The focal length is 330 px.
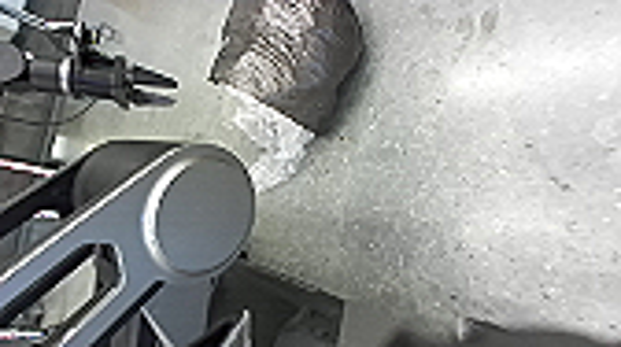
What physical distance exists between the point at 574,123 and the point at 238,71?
53.3cm

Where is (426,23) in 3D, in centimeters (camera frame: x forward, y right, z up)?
(62.6, 22.0, 28.1)

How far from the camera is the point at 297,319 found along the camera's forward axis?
0.391 metres

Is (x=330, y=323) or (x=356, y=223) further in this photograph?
(x=356, y=223)

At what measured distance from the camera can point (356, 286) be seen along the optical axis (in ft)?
1.993

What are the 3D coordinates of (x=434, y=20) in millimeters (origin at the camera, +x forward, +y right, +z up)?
(618, 231, 284)

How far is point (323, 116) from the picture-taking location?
2.139 ft

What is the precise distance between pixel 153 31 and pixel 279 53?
3.471ft

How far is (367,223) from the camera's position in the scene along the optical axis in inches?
24.36

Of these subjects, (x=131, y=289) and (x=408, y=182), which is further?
(x=408, y=182)

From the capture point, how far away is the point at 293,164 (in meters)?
0.728

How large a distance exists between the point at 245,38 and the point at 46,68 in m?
0.323

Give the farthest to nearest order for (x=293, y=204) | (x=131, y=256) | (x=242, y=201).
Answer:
1. (x=293, y=204)
2. (x=242, y=201)
3. (x=131, y=256)

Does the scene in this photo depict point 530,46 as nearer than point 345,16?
Yes

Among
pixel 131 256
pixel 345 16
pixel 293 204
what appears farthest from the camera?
pixel 293 204

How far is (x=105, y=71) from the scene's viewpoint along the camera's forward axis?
55.0cm

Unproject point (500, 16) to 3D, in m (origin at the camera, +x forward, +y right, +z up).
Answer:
(0.549, 0.314, 0.259)

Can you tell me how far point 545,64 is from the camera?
49.6 cm

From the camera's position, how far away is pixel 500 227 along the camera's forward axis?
489 millimetres

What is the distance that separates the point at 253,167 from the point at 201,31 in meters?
0.618

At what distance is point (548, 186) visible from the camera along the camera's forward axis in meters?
0.463

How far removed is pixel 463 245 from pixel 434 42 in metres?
0.364

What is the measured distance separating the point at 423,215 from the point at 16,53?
0.684m
